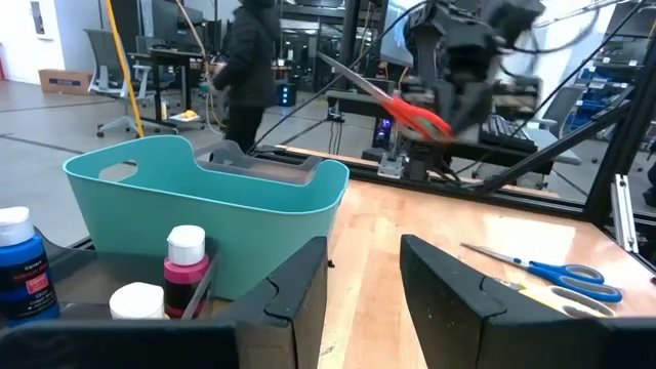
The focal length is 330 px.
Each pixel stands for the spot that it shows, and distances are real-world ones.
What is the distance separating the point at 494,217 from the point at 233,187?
0.48m

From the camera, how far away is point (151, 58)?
3512 millimetres

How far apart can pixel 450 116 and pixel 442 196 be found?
31.3cm

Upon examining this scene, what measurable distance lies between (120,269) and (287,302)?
1.090 ft

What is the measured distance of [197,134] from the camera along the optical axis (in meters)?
3.85

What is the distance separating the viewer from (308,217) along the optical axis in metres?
0.28

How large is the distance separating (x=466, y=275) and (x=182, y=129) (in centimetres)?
428.2

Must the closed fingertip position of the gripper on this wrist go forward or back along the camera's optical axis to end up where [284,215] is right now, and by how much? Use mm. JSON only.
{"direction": "forward", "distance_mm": 165}

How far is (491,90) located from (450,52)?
7.8cm

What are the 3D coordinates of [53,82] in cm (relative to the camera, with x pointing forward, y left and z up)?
(484.0, 408.0, 156.3)

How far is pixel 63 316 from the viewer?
0.977 ft

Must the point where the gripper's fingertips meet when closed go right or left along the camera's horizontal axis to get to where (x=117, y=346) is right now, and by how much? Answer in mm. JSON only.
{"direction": "left", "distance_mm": 33}

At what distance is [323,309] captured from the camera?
9.2 cm

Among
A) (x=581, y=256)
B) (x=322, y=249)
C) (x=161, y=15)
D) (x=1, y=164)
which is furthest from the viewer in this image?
(x=161, y=15)

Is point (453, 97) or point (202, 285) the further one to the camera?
point (453, 97)

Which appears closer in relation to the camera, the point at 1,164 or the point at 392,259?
the point at 392,259

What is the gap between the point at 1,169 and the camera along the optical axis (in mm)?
2623

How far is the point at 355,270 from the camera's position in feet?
1.37

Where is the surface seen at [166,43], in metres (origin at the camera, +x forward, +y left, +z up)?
(3.628, 1.808, 1.597)

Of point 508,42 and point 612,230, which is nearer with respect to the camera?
point 508,42

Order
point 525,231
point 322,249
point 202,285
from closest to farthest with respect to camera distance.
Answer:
point 322,249
point 202,285
point 525,231

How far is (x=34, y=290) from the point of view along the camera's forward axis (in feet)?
0.86

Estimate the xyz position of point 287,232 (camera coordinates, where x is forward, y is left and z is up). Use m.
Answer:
(0.284, 0.037, -0.037)

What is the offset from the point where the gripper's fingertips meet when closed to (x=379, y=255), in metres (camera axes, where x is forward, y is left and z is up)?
(0.347, -0.057, -0.073)

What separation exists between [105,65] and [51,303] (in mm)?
4125

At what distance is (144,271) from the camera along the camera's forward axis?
0.32 metres

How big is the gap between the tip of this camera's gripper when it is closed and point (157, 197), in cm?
23.8
